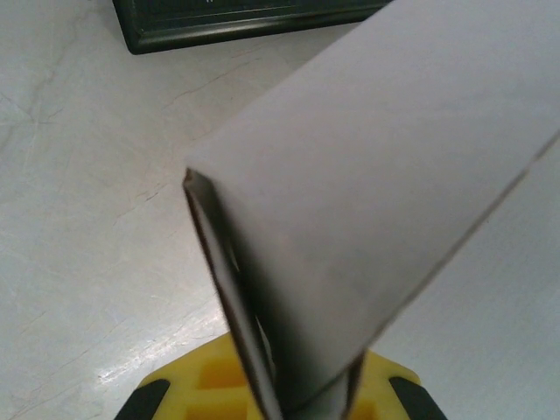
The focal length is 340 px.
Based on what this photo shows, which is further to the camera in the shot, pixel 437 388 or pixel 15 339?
pixel 437 388

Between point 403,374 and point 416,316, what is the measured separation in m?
0.317

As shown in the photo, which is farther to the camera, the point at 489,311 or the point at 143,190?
the point at 489,311

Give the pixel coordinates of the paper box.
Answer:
(394,157)

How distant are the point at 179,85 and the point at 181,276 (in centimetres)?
12.1

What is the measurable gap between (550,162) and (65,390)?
0.530 metres

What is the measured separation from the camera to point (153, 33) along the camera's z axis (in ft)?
0.529

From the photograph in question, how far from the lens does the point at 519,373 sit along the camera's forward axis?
17.30 inches

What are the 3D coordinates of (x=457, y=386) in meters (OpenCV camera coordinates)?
(0.214, 0.206, 0.400)

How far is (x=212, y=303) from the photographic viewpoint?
0.790ft

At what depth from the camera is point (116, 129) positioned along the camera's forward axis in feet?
0.641

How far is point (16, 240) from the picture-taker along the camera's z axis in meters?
0.181

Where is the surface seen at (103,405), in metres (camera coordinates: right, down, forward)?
(-0.109, 0.124, 0.217)

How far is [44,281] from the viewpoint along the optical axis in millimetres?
191

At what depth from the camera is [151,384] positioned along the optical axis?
0.201 feet

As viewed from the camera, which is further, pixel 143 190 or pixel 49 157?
pixel 143 190

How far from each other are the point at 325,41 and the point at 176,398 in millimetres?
251

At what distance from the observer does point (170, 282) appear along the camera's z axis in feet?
0.736
